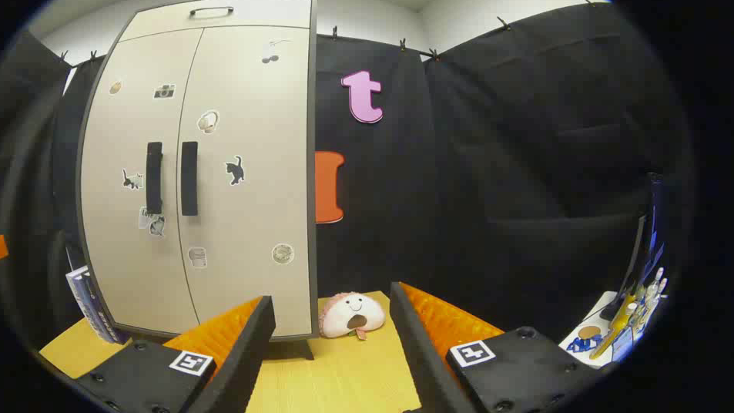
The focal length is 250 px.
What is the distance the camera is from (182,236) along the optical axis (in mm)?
413

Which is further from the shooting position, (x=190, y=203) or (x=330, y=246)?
(x=330, y=246)

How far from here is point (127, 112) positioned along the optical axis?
1.044ft

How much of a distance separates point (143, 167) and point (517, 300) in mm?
1468

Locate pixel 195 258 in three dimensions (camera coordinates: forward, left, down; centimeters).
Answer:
(43.1, 36.5, 13.7)

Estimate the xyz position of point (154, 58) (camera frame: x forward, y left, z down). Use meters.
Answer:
(0.318, 0.496, -0.406)

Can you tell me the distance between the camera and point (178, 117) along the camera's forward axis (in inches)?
15.20

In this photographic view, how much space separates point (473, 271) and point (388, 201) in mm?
619

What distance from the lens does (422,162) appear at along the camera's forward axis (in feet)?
4.379

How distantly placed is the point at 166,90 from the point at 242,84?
0.191 meters

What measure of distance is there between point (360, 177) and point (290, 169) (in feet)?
2.235

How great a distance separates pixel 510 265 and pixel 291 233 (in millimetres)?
1010

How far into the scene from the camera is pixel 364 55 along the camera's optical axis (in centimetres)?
112.1

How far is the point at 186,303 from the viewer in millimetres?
447

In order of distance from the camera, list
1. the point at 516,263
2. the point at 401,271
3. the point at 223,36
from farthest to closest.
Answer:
the point at 401,271, the point at 516,263, the point at 223,36

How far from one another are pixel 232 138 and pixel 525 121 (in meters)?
1.163

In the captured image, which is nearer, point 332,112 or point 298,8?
point 298,8

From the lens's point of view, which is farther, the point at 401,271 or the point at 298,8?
the point at 401,271

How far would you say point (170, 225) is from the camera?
418 mm

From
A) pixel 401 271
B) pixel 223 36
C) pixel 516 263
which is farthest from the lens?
pixel 401 271

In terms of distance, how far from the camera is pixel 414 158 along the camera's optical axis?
4.294ft

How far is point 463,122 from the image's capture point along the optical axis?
1.198 metres

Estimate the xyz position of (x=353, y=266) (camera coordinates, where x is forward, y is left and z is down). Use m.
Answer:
(1.212, 0.059, 0.342)
